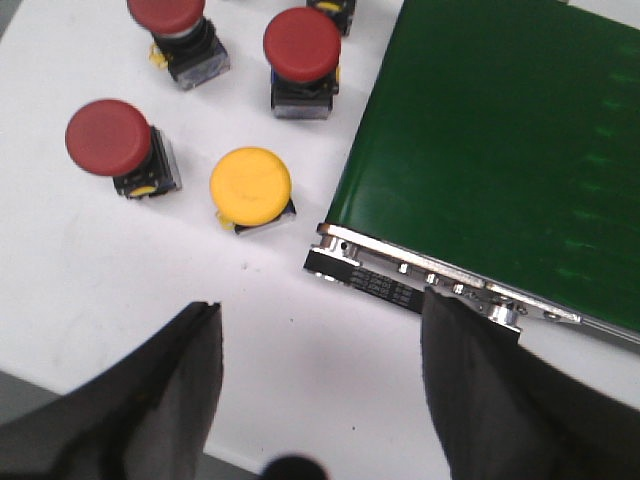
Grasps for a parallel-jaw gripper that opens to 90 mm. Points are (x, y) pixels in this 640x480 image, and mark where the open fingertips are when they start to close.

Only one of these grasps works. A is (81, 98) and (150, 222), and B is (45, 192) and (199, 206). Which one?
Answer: A

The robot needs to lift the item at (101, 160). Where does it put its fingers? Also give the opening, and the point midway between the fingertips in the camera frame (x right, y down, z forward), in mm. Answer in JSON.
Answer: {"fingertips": [[89, 197], [165, 108]], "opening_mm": 61, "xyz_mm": [-101, -35, 259]}

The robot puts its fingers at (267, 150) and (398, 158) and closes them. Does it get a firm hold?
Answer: No

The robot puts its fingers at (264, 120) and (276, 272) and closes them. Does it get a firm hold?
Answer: Yes

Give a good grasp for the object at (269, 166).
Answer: [[203, 221], [306, 170]]

